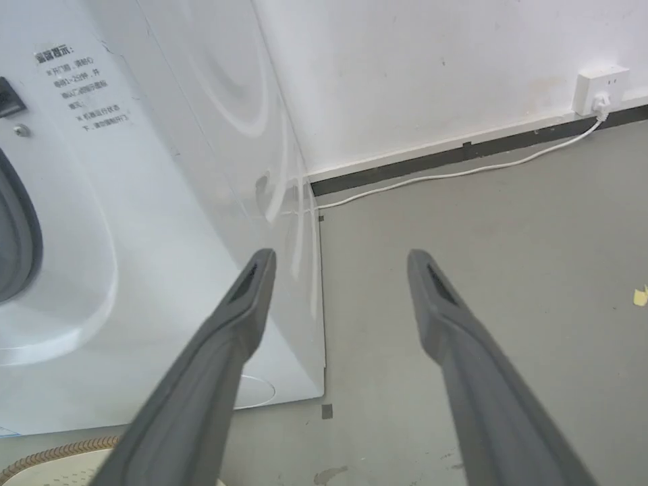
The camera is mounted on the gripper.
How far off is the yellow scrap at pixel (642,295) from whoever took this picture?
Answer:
I'd estimate 482 millimeters.
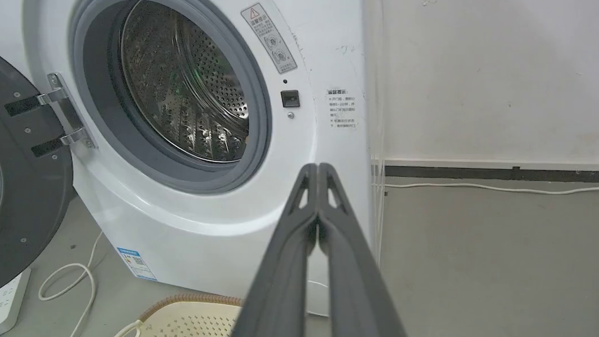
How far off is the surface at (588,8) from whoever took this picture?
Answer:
I'd estimate 557 millimeters.
